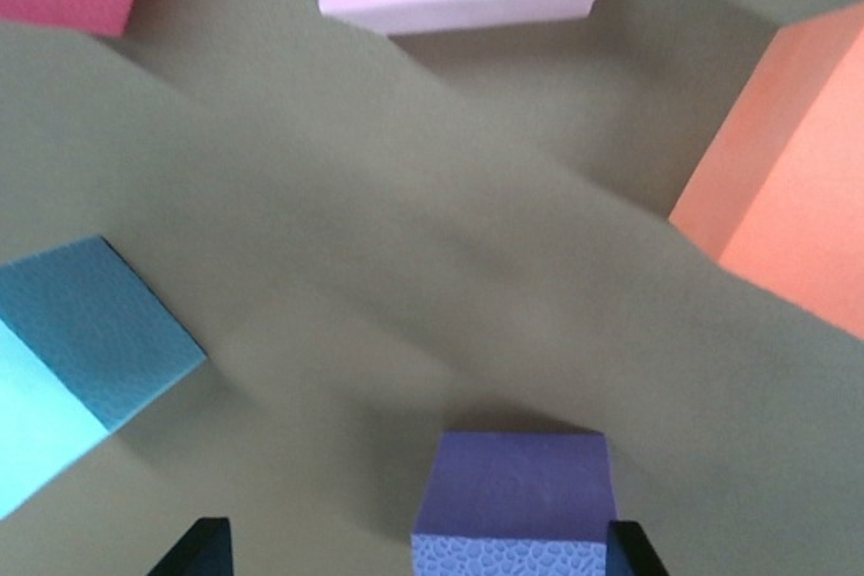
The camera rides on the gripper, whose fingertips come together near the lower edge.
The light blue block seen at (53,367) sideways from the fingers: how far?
10.9 cm to the left.
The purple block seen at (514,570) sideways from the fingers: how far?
2.6 cm to the right.
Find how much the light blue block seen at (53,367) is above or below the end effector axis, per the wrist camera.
Estimate: 4.5 cm up.
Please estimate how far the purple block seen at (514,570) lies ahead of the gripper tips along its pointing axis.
Still 1.7 cm.
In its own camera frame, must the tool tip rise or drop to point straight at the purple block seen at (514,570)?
Camera frame says down.
